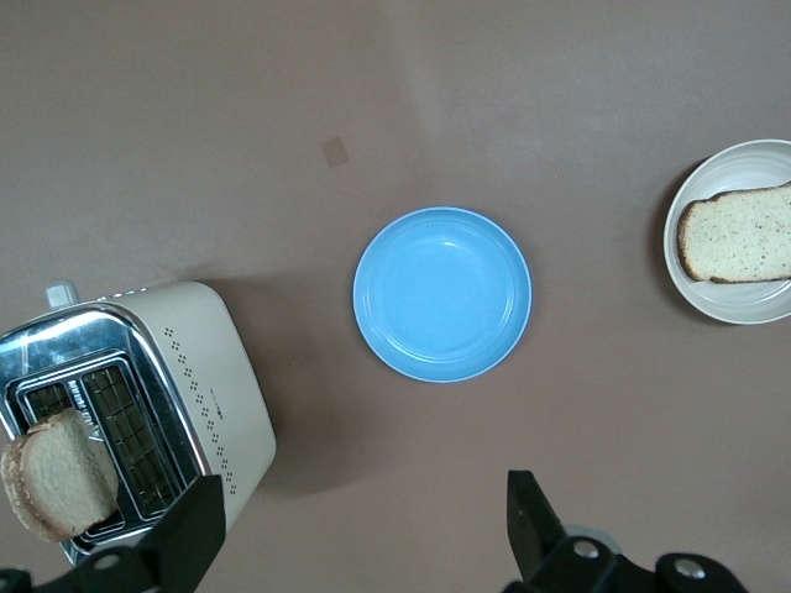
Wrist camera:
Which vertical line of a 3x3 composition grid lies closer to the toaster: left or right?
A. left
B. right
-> A.
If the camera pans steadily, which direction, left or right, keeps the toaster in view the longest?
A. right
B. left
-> B.
